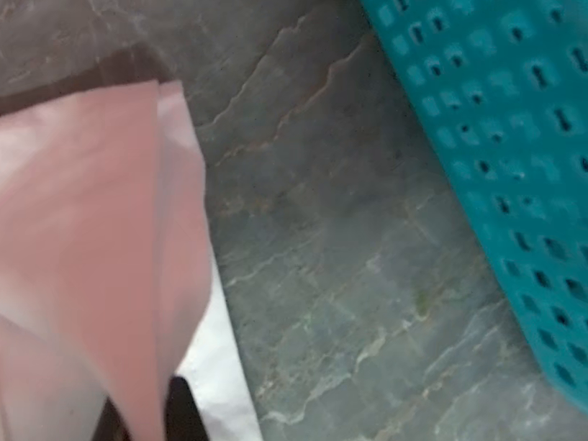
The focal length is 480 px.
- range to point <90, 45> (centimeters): 15.5
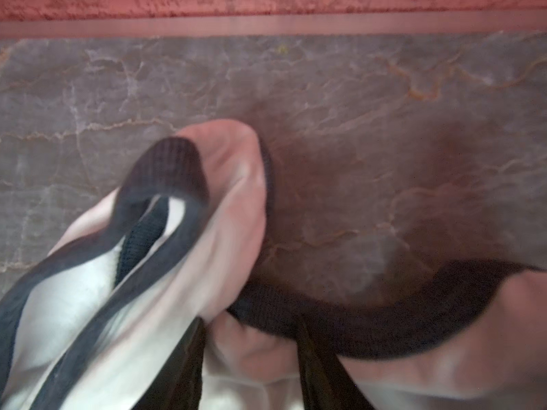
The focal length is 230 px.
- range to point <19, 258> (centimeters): 10.7
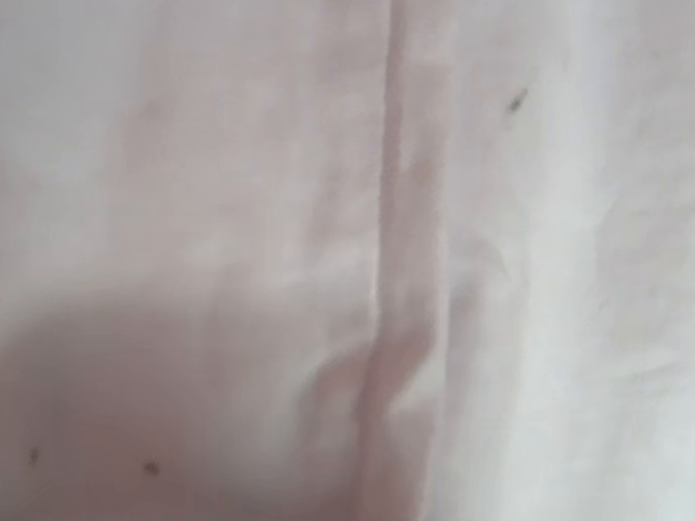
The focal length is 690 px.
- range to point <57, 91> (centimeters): 8.8
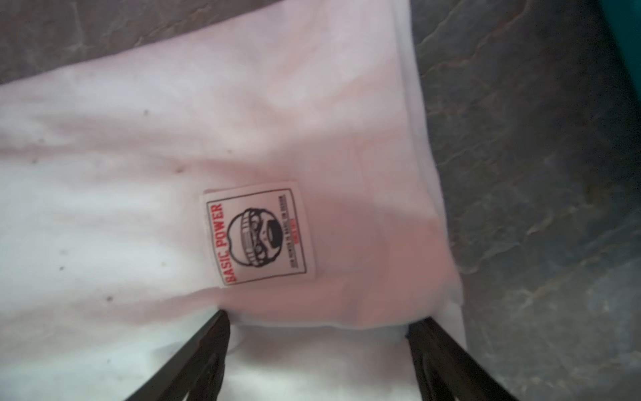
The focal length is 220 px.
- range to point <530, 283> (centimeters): 9.5
